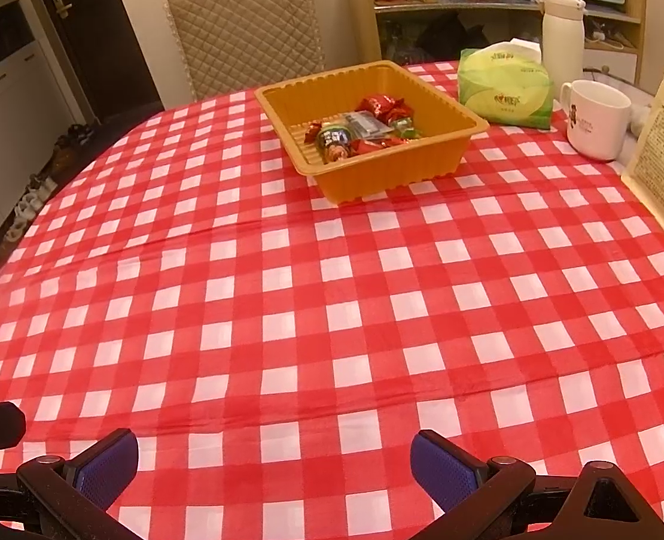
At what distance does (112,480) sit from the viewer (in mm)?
96

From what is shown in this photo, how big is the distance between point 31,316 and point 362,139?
45.8cm

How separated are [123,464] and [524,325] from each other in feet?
1.05

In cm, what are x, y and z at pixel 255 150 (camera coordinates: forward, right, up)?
(60.6, -10.3, 16.9)

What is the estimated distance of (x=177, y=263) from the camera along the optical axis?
451 mm

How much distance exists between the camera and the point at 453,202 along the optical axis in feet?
1.50

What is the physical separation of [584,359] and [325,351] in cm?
20.9

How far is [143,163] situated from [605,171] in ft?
2.16

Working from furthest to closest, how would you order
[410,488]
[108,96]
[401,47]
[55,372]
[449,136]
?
[108,96]
[401,47]
[449,136]
[55,372]
[410,488]

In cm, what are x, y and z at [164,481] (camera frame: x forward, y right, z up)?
(28.0, -11.9, -15.1)

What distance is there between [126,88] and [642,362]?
349.7 centimetres

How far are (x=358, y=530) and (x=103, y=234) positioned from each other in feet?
1.54

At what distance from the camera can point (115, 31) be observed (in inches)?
102.84

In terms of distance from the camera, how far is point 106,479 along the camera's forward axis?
0.09m

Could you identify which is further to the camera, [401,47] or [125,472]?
[401,47]

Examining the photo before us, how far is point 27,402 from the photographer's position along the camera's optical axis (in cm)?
34.5

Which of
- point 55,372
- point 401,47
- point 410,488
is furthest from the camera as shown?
point 401,47

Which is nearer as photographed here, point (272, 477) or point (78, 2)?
point (272, 477)

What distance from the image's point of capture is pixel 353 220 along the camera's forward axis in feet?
1.49

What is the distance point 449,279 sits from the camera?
15.25 inches

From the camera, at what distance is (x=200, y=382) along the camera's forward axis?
0.34 meters

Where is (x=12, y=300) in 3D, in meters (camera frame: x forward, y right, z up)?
(0.458, -0.398, -0.027)

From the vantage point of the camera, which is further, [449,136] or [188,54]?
[188,54]
